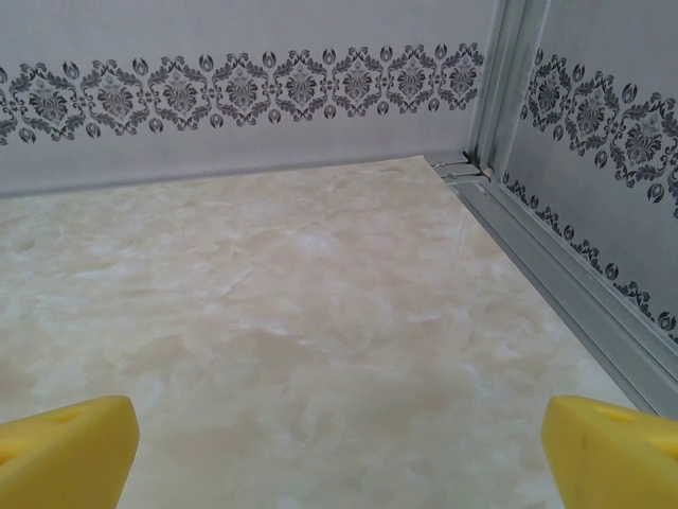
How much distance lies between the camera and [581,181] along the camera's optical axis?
0.35m

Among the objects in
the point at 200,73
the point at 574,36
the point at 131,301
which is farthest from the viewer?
the point at 200,73

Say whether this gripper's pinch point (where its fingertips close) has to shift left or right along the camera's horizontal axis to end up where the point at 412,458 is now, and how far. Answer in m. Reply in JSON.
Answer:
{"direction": "right", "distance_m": 0.035}

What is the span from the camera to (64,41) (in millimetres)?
367

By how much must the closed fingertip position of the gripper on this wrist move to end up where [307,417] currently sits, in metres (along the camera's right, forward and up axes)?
(-0.017, 0.121, -0.046)

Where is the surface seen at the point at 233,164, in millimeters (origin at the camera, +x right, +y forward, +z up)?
(-116, 458, 103)

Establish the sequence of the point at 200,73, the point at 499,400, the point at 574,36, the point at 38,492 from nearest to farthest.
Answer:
the point at 38,492, the point at 499,400, the point at 574,36, the point at 200,73

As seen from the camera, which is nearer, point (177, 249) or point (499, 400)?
point (499, 400)

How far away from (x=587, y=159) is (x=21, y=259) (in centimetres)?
44.5

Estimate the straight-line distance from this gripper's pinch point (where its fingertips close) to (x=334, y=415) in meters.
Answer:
0.13

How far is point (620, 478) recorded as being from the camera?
0.228ft

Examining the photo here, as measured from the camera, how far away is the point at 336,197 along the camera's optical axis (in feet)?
1.26

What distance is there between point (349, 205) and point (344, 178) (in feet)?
0.17

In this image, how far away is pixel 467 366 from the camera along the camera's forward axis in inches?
9.56

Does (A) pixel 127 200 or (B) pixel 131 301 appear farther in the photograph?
(A) pixel 127 200

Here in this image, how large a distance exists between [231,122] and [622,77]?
0.34 m

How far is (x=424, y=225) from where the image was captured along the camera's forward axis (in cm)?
35.5

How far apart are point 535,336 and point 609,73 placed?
0.685 feet

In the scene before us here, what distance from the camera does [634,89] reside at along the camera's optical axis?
29.2 centimetres

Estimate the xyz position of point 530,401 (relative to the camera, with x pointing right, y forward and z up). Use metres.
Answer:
(0.104, 0.225, -0.077)

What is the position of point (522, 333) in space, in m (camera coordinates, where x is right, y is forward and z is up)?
(0.116, 0.263, -0.047)

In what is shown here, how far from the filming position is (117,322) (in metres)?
0.26

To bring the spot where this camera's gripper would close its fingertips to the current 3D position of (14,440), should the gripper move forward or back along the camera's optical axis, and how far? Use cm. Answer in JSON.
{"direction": "back", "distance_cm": 2.3}

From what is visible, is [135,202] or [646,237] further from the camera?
[135,202]

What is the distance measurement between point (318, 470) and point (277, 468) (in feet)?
0.06

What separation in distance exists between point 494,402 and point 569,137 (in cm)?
25.1

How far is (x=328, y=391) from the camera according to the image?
0.742ft
